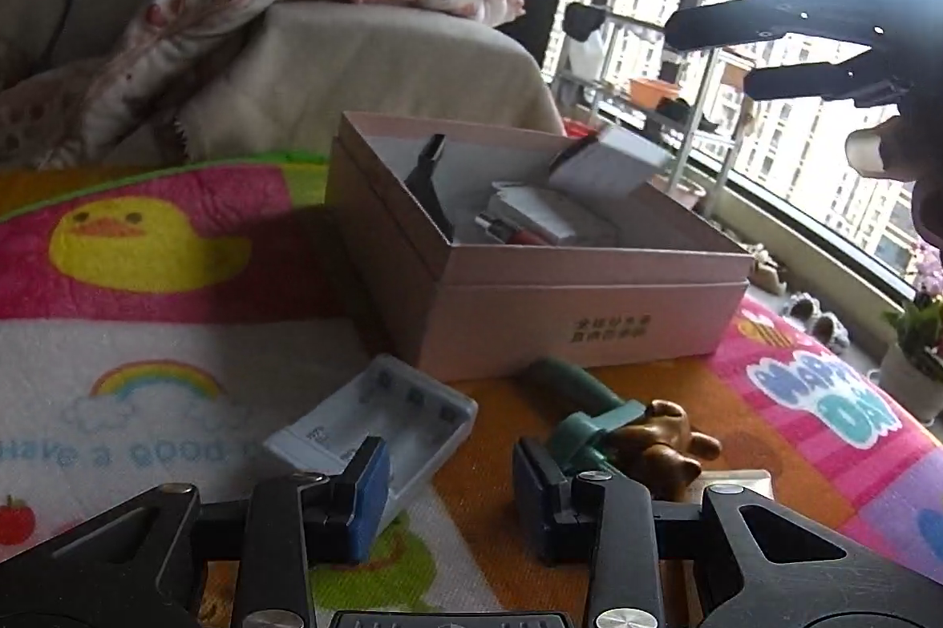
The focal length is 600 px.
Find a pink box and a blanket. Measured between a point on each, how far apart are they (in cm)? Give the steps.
Pink box: pixel (467, 309), depth ≈ 24.7 cm
Blanket: pixel (96, 345), depth ≈ 22.6 cm
Offset in the image plane ≈ 16.0 cm
Depth offset = 24.7 - 22.6 = 2.1 cm
Straight-line distance = √(offset in the image plane² + depth offset²) = √(16.0² + 2.1²) = 16.1 cm
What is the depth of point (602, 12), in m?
2.40
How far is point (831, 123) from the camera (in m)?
1.96
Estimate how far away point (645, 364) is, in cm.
31.6
